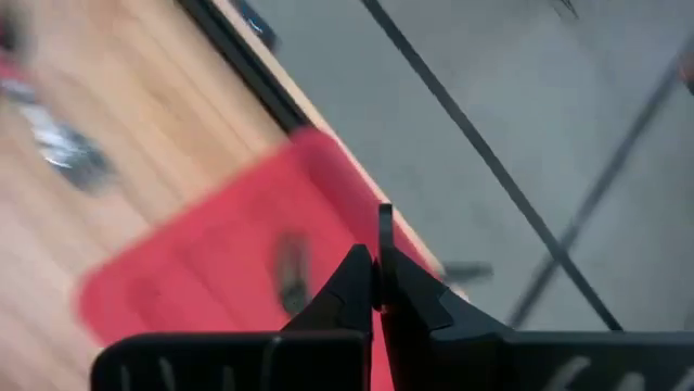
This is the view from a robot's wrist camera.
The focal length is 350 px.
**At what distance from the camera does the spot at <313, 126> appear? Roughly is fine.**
31 centimetres

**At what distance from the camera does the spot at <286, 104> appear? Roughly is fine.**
30 centimetres

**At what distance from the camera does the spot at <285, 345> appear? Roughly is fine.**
4 centimetres

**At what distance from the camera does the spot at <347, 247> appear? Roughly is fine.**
32 centimetres

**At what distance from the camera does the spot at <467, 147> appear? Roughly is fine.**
151 centimetres

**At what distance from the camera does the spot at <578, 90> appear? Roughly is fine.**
189 centimetres

